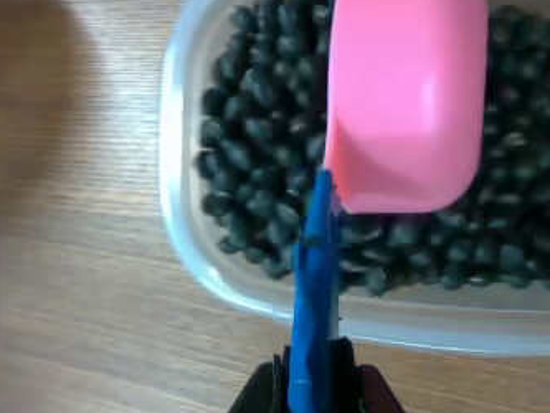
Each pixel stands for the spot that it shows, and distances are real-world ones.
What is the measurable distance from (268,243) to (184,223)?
28mm

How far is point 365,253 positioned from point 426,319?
0.028m

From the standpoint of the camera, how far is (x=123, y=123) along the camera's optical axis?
273mm

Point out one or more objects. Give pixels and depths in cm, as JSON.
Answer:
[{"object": "pink scoop", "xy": [408, 73], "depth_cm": 12.2}]

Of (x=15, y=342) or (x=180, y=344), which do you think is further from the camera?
(x=15, y=342)

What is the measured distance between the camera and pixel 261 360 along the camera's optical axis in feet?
0.818

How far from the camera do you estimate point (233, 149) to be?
0.167 meters

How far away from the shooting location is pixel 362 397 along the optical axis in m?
0.078

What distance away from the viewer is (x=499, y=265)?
0.544 ft

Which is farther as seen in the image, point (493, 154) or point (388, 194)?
point (493, 154)

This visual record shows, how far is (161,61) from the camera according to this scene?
264 mm

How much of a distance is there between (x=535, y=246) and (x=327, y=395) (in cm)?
11.9

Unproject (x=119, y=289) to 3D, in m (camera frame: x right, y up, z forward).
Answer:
(-0.077, -0.042, 0.278)

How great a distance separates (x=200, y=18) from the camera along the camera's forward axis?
16.9cm

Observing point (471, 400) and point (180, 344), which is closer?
point (471, 400)

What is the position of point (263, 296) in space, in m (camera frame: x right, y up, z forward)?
(-0.003, -0.028, 0.169)

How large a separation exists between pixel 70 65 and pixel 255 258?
175 millimetres

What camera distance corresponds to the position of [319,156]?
16.0cm
